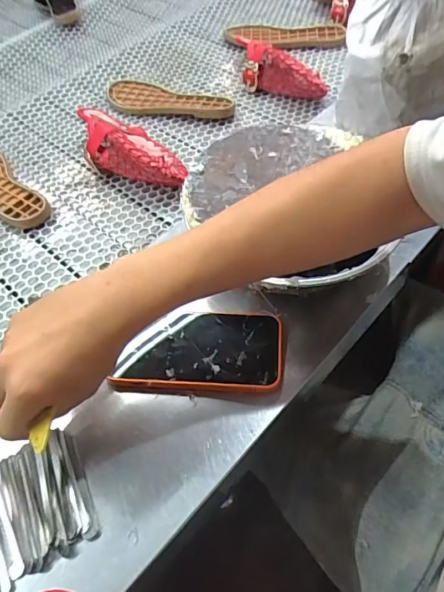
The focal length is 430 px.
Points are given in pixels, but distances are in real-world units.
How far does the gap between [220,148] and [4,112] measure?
16.94 inches

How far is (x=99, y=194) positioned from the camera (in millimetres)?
600

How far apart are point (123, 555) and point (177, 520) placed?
0.149 ft

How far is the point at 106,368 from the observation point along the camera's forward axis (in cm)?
31.4

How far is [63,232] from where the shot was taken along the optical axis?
558 millimetres

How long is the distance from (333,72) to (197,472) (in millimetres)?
696

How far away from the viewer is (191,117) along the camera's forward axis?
68.5 centimetres

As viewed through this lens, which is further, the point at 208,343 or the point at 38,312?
the point at 208,343

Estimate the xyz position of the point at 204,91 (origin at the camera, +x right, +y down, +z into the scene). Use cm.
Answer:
(-2.9, -33.6, 73.0)

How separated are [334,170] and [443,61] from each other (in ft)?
1.01

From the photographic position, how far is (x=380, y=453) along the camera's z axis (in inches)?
18.71

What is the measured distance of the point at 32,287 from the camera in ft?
1.68

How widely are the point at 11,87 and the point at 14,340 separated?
64.2 centimetres

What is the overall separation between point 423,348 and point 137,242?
0.39 metres

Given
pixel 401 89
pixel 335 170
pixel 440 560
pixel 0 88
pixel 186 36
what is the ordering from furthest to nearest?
pixel 186 36, pixel 0 88, pixel 401 89, pixel 440 560, pixel 335 170

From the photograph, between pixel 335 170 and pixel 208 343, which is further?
pixel 208 343

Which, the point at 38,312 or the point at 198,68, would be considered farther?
the point at 198,68

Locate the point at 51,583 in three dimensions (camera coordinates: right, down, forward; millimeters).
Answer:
(-122, 207, 307)

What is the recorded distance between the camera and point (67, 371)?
29.2 centimetres

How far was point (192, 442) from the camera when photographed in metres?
0.36

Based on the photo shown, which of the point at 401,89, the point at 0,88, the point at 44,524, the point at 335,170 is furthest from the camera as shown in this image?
the point at 0,88

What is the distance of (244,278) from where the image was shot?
12.56 inches

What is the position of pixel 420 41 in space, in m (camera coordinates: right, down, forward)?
(0.218, -0.279, 0.481)
